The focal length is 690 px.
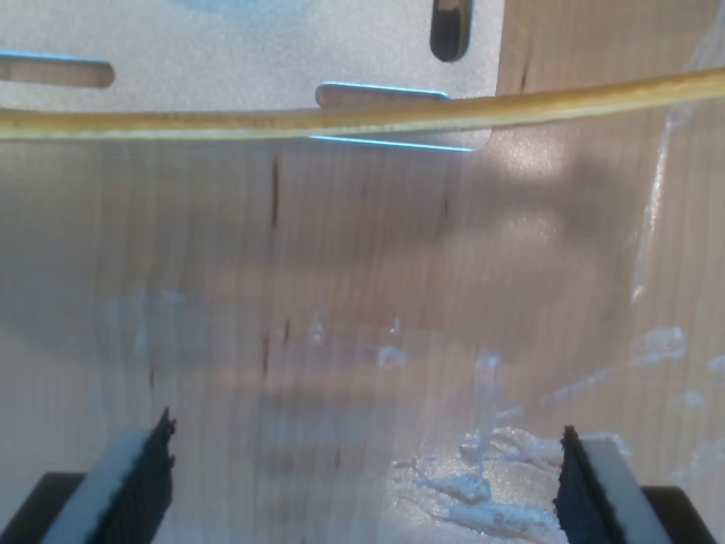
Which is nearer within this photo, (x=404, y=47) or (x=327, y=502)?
(x=404, y=47)

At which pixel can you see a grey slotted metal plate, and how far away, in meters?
(227,52), 0.152 meters

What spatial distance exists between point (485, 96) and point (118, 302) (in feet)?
0.321

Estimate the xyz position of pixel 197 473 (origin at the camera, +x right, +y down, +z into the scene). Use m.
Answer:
(-0.043, 0.050, 0.172)

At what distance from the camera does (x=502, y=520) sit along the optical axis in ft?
0.577

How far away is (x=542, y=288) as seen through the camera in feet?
0.549

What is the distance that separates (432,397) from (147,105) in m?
0.095

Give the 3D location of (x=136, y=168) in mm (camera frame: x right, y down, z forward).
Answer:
(-54, -23, 160)

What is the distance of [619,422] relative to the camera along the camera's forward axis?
0.569 feet

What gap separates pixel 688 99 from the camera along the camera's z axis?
16.1cm

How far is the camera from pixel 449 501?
175mm

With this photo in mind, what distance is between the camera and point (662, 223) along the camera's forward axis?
166mm

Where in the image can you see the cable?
(364, 112)

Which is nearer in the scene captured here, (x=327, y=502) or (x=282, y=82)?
(x=282, y=82)

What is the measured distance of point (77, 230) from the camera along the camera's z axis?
0.530ft

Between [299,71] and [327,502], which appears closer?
[299,71]

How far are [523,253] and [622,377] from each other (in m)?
0.040

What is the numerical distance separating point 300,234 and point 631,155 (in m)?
0.080

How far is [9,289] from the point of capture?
0.163m
